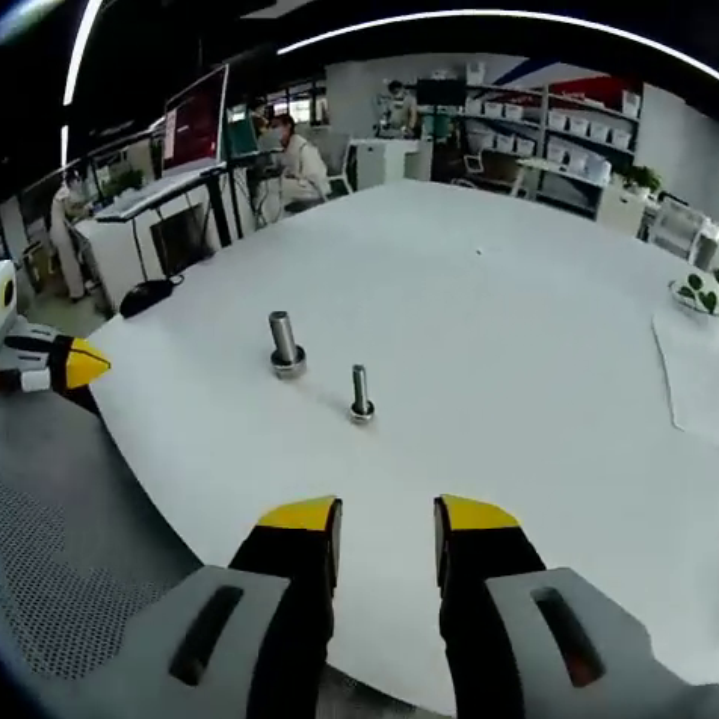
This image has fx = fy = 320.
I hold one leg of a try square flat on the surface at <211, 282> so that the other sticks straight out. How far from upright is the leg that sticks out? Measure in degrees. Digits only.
0
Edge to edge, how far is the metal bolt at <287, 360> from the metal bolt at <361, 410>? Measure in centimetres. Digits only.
7.5
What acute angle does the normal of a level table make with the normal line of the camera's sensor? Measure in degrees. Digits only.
48
